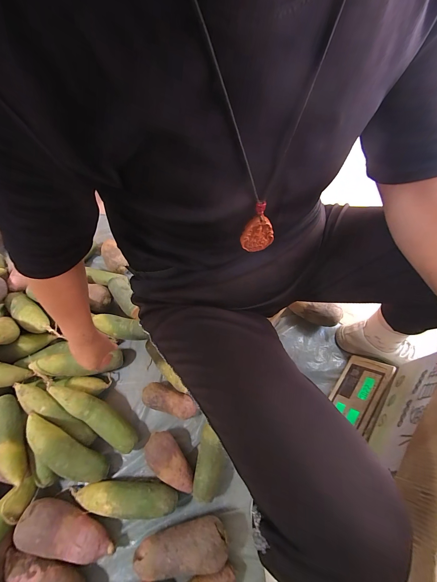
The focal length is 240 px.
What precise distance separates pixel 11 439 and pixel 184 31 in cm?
73.7

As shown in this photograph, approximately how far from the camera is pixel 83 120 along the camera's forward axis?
14.4cm

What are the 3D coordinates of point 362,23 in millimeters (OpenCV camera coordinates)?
(88, -164, 148)

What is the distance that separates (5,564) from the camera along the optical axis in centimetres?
44.8

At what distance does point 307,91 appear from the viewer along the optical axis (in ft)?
0.538

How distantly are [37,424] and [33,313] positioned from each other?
25.8 cm

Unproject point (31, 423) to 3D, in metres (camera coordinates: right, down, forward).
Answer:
(-0.396, 0.281, 0.512)

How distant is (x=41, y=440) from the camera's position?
50.0 cm

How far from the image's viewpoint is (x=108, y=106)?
14.3cm

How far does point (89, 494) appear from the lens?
1.654ft

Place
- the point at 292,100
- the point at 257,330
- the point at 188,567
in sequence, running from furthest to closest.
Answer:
the point at 188,567 > the point at 257,330 > the point at 292,100

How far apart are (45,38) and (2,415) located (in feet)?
2.281

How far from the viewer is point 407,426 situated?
36.1 cm

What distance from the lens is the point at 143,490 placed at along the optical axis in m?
0.493

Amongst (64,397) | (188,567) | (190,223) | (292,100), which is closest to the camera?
(292,100)

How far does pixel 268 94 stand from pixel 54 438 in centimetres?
68.1

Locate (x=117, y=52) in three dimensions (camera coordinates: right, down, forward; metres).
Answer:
(-0.053, -0.125, 0.127)

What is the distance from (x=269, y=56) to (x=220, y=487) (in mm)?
654

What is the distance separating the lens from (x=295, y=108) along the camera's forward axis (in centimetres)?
17.1

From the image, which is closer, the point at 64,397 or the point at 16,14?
the point at 16,14

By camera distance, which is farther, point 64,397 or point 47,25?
point 64,397

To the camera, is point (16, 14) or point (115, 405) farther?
point (115, 405)

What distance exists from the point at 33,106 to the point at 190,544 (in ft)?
2.078
